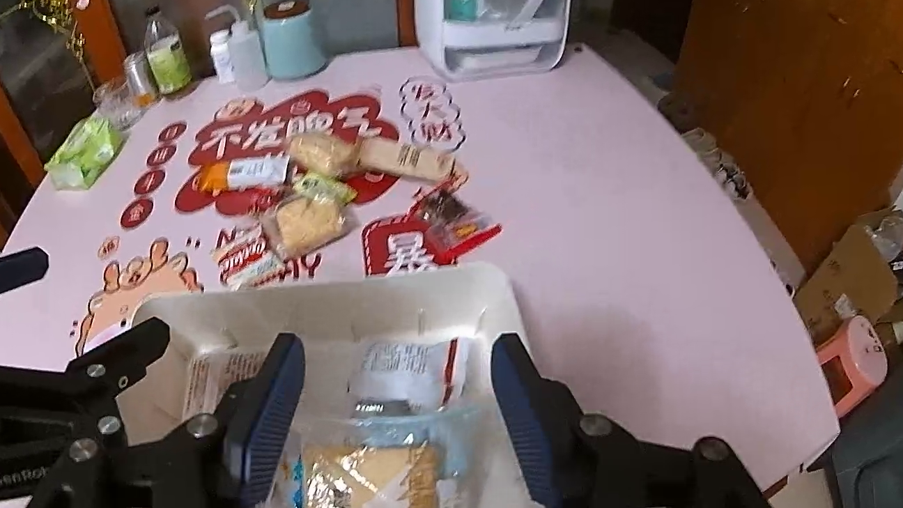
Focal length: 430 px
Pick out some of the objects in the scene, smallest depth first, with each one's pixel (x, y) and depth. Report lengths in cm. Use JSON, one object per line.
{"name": "white snack packet", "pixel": [428, 378], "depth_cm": 29.4}
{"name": "white snack packet", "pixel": [210, 374], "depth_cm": 31.3}
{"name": "red and white cookie packet", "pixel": [249, 260], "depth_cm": 43.2}
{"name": "yellow snack package", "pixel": [327, 155], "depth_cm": 51.4}
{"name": "green tissue pack", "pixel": [93, 143], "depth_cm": 58.9}
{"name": "plastic bottle with green label", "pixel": [168, 63], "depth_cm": 67.2}

